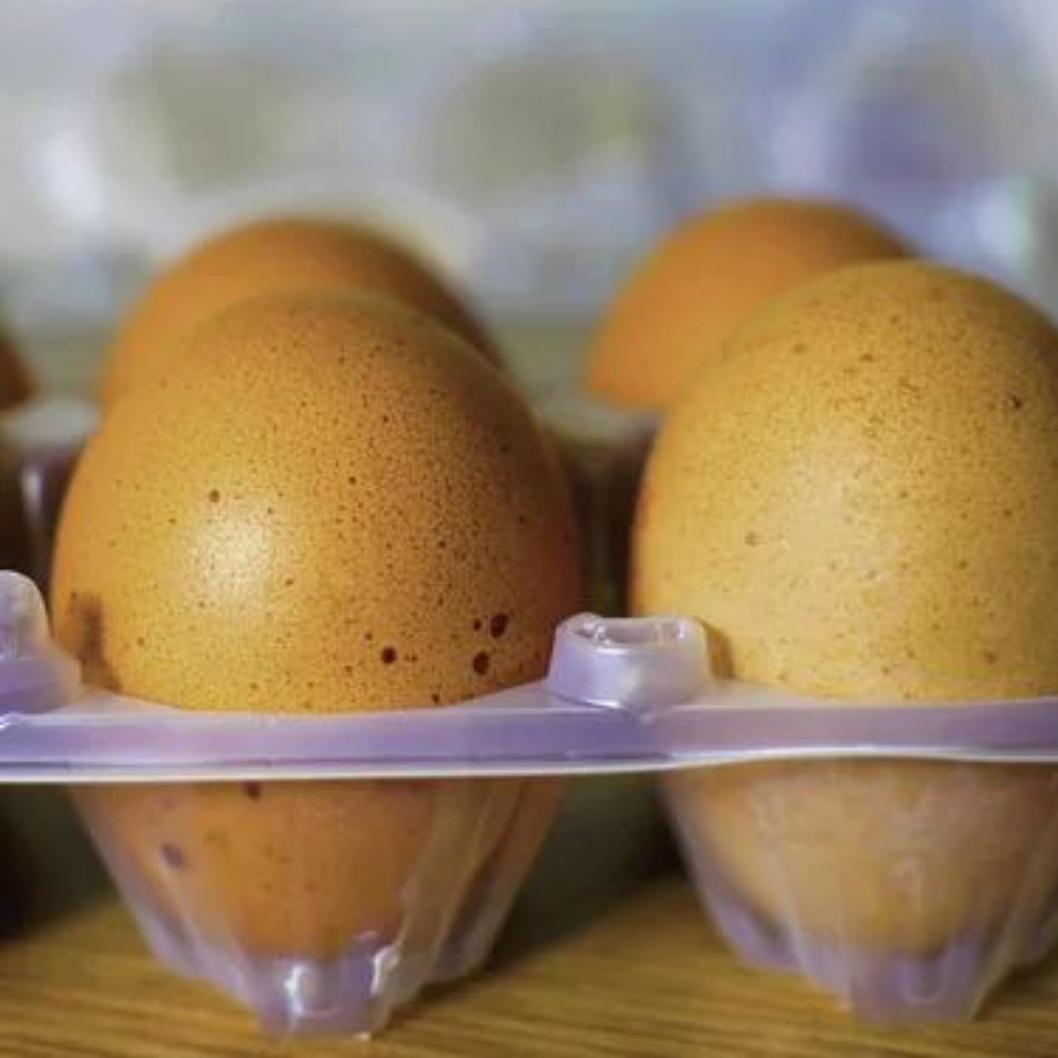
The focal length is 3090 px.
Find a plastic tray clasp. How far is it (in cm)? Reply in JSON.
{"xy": [630, 664], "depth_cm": 25.3}
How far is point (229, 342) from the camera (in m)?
0.27
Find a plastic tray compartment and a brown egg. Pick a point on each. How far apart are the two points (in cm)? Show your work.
Plastic tray compartment: pixel (320, 887), depth ~ 26.1 cm
Brown egg: pixel (317, 605), depth ~ 25.3 cm
Offset in the image plane ~ 2.4 cm
Depth offset = 26.1 - 25.3 = 0.8 cm
Straight-line distance = sqrt(offset in the image plane**2 + depth offset**2) = sqrt(2.4**2 + 0.8**2) = 2.5 cm
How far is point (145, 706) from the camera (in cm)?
25.6
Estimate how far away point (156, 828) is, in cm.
26.4
